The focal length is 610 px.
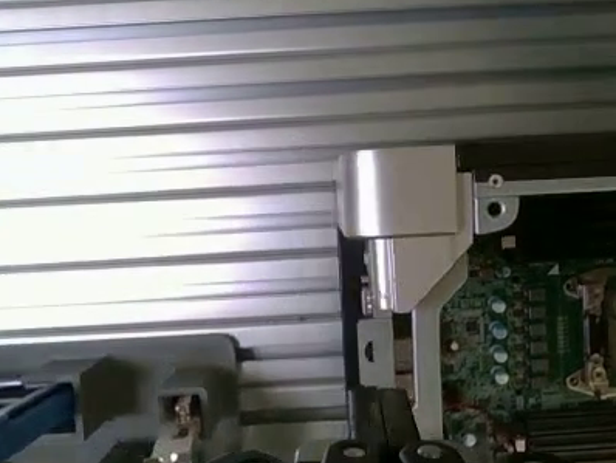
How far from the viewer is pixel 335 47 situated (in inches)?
14.42

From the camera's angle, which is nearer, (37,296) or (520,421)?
(520,421)

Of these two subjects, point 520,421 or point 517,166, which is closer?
point 517,166

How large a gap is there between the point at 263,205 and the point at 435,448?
0.886 feet

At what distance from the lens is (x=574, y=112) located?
362 mm

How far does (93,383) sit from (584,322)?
286 mm

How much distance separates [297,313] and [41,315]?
157 mm

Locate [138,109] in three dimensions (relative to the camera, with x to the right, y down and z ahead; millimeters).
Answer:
(-102, -74, 371)

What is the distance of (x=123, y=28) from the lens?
0.370m

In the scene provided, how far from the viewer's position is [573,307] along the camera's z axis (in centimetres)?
35.1

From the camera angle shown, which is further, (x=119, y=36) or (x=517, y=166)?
(x=119, y=36)

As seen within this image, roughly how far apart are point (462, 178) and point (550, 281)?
7.16 inches

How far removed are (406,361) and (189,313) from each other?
0.190m

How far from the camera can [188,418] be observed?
320mm

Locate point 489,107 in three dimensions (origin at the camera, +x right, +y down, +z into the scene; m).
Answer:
(0.110, -0.075, 0.364)

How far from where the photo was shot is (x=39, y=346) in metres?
0.377

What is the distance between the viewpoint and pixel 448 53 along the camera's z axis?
364mm

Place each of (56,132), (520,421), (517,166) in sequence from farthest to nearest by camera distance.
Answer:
(56,132) → (520,421) → (517,166)

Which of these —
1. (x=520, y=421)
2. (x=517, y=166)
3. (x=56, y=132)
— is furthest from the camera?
(x=56, y=132)

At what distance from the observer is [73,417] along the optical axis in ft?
1.100

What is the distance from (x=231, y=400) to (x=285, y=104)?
0.183 meters

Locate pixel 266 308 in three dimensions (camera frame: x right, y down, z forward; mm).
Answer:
(-25, 47, 373)

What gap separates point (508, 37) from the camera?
1.189ft
